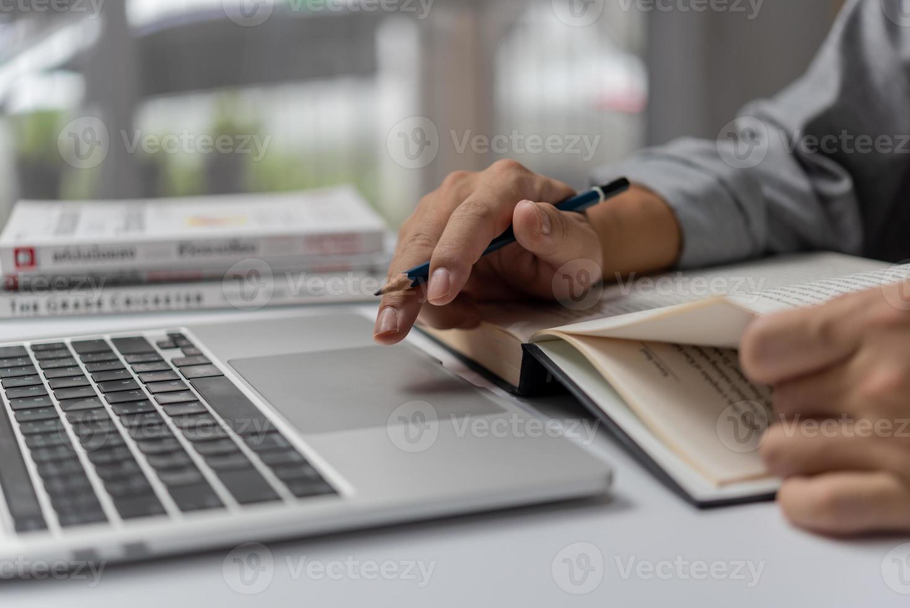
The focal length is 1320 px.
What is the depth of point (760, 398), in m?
0.47
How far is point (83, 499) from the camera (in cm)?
40.6
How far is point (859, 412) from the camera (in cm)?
42.3
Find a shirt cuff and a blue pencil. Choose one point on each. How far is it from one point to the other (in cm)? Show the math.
Shirt cuff: pixel (697, 206), depth: about 68.3 cm
Blue pencil: pixel (509, 234), depth: about 56.8 cm
Gap across the image: about 10.4 cm
Depth gap = 68.3 - 56.8 = 11.5 cm
Distance = sqrt(gap across the image^2 + depth gap^2) = sqrt(10.4^2 + 11.5^2) = 15.5 cm
